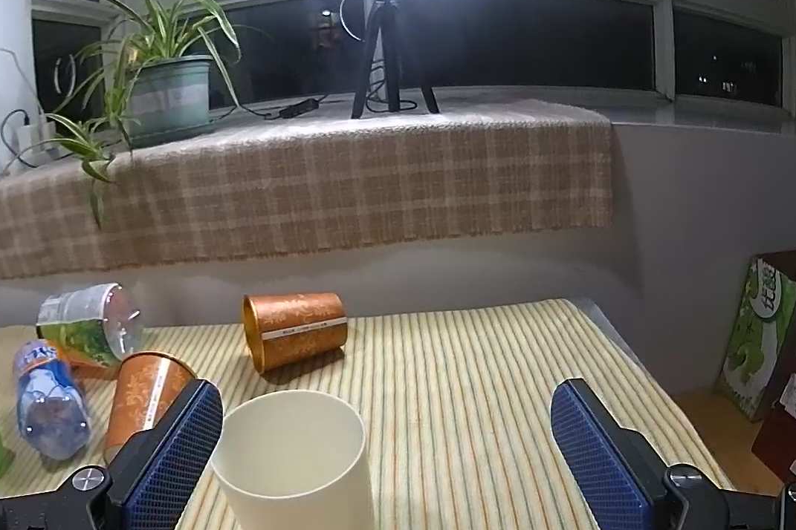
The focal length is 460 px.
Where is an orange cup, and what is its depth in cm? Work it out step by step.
Position in the image: (285, 329)
Edge pixels: (289, 294), (302, 359)
Span in the image = √((302 − 289)² + (359 − 294)²) = 66 px
Actual span ≈ 5.7 cm
Distance = focal length × actual span ÷ span in the image = 460 × 5.7 ÷ 66 = 39.7 cm
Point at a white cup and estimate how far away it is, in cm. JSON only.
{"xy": [290, 456], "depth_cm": 22.6}
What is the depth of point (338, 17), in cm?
110.3
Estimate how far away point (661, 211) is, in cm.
50.5
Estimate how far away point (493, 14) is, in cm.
110.6
